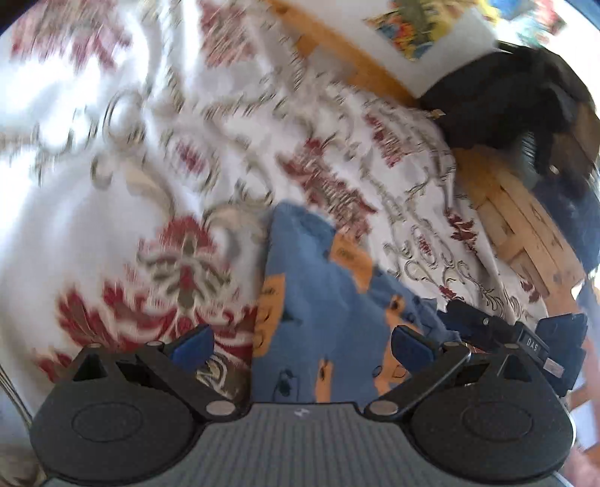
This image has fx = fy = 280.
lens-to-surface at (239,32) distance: 303 mm
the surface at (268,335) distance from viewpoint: 162 mm
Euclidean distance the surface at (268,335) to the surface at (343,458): 122 mm
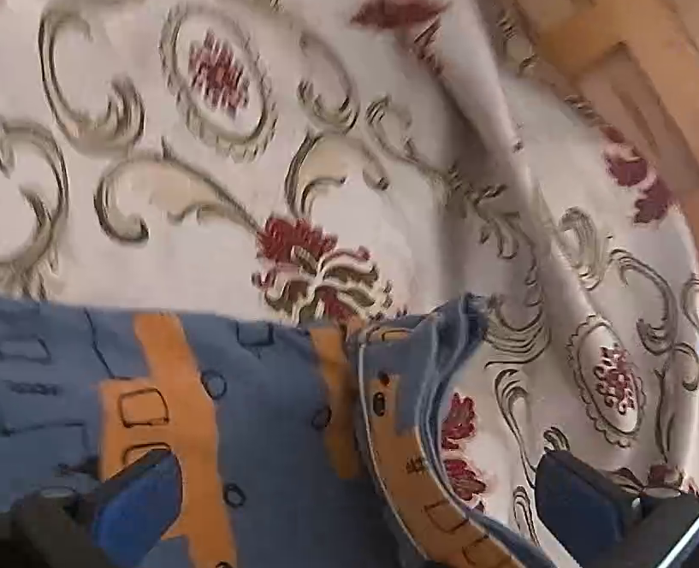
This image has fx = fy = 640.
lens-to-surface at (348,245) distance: 297 mm
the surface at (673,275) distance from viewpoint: 388 mm
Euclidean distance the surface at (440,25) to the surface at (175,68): 167 mm
